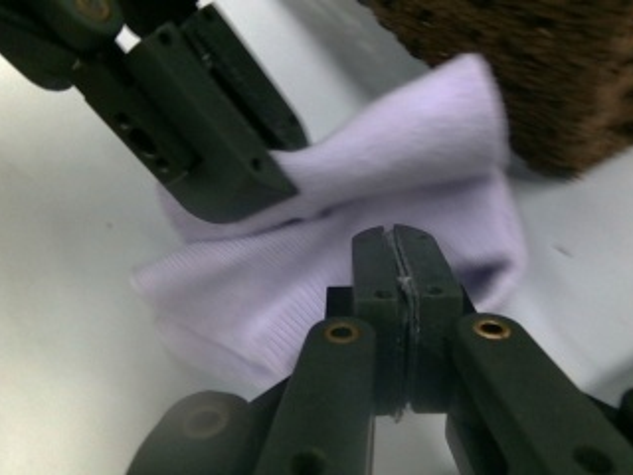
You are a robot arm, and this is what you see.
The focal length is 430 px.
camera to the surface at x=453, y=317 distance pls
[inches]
Looks like 2.5 inches.
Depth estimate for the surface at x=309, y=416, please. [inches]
Roughly 1.8 inches.
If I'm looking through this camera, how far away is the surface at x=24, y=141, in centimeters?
I'd estimate 20.3 centimeters.
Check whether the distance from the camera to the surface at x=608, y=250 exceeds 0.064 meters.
Yes.
